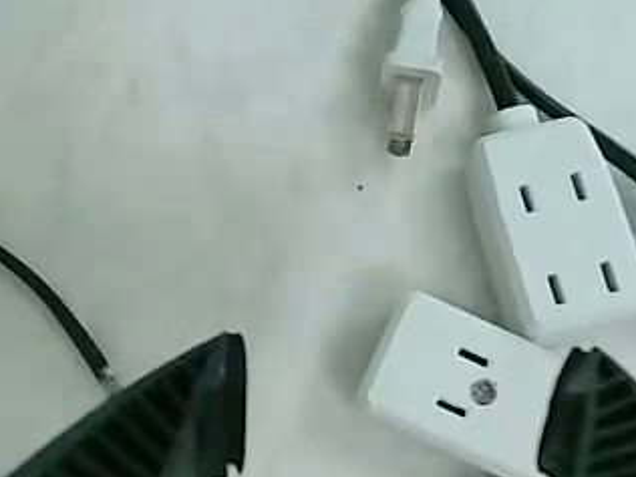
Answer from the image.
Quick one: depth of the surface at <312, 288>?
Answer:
22.1 centimetres
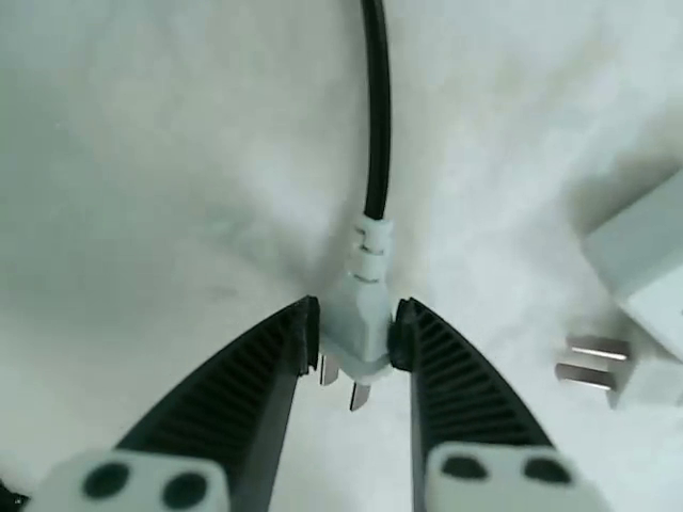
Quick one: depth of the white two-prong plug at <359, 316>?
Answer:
11.4 centimetres
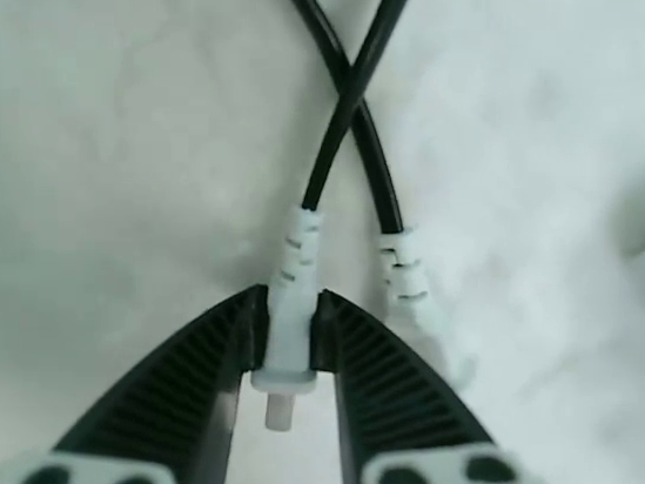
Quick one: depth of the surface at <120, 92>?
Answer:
9.8 centimetres
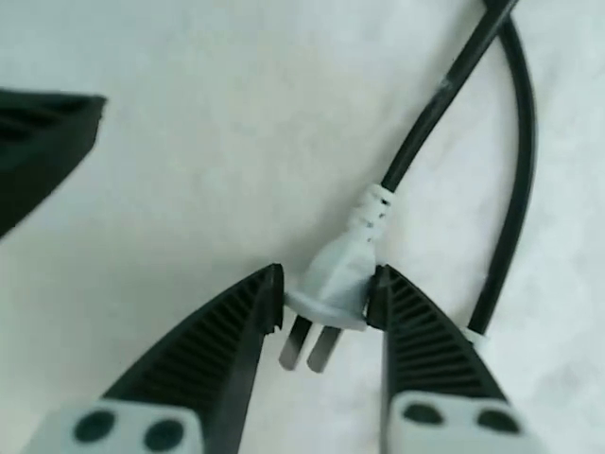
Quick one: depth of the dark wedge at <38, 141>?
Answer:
5.5 centimetres
